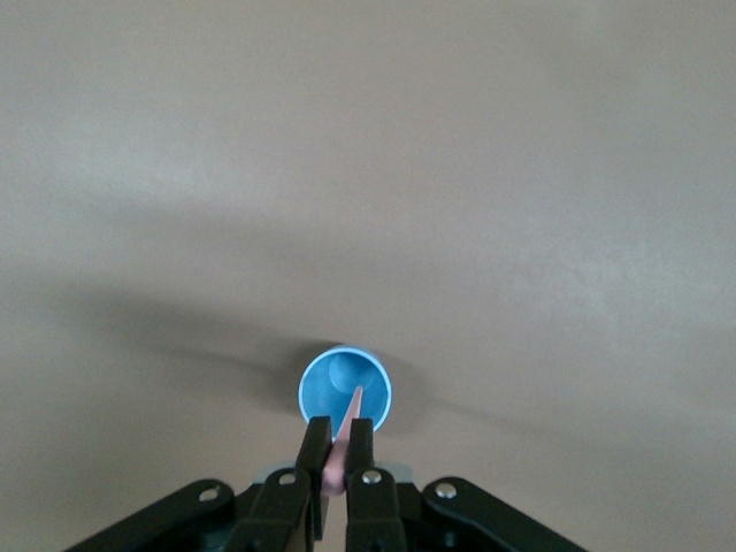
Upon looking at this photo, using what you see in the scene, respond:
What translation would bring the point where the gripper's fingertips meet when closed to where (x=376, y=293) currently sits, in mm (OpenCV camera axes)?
(17, -43, 311)

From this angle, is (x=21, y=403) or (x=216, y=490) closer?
(x=216, y=490)

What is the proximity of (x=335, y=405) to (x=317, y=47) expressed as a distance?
38.0cm

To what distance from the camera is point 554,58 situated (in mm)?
470

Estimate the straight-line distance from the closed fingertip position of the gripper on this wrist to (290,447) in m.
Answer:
0.345

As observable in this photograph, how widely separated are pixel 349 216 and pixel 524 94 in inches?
8.97

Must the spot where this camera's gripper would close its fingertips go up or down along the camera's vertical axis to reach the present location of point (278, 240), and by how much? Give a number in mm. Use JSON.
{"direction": "up", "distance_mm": 99}

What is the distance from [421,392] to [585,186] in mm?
279

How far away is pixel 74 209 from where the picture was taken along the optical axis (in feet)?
1.600

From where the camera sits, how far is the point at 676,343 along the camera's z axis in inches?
18.31

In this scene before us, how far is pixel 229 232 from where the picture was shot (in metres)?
0.481

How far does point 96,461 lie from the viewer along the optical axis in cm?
48.6

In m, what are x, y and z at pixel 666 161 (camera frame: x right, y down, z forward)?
(0.313, -0.123, 0.466)

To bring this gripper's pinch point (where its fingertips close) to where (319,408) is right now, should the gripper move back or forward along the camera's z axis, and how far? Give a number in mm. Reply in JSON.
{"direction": "forward", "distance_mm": 258}

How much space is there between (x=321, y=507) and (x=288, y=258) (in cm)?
36.8

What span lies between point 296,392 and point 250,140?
276 millimetres

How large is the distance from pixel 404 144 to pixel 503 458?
350 mm

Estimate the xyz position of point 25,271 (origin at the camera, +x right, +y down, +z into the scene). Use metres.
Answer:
(-0.383, -0.006, 0.490)

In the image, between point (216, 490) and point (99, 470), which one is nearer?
point (216, 490)

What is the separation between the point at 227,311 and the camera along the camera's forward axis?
1.576 ft

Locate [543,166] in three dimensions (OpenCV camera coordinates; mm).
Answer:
(183, -118, 470)

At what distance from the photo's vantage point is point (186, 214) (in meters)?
0.483

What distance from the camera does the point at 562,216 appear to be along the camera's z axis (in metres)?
0.469

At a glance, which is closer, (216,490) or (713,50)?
(216,490)

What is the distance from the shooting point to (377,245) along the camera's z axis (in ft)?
1.558
